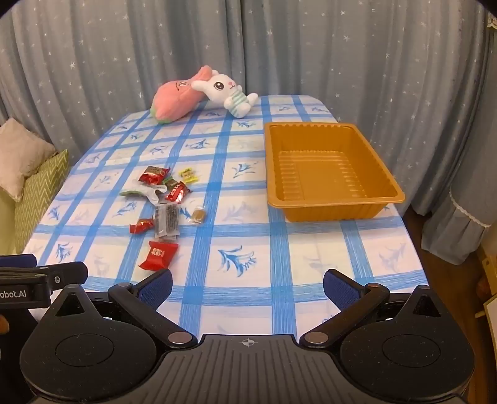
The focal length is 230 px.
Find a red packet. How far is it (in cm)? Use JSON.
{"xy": [161, 253], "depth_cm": 31.6}
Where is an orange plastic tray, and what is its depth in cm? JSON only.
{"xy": [325, 173], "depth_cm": 45.4}
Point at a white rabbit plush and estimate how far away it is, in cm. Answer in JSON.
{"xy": [221, 89], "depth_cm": 59.4}
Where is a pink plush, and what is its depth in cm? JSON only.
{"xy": [175, 98], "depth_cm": 62.1}
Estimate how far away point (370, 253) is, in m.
0.313
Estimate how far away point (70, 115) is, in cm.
87.2
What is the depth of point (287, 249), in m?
0.335
